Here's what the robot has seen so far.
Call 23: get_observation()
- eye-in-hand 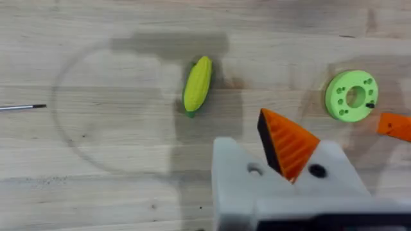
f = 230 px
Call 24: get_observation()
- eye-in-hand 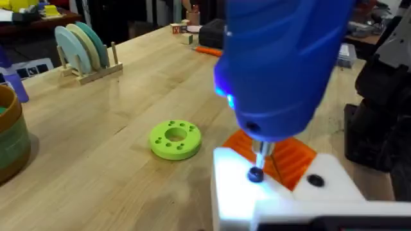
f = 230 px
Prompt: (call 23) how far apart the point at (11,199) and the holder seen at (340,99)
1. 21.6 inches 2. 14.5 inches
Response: 1

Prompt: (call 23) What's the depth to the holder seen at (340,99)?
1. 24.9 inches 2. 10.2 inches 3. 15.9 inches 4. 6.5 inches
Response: 3

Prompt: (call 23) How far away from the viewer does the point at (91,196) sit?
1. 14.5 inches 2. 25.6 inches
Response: 1

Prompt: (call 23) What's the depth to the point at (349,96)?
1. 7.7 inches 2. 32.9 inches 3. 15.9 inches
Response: 3

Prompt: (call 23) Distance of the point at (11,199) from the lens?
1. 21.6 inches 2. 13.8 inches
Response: 2

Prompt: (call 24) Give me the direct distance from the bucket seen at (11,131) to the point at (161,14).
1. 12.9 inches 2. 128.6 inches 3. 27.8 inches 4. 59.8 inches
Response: 2

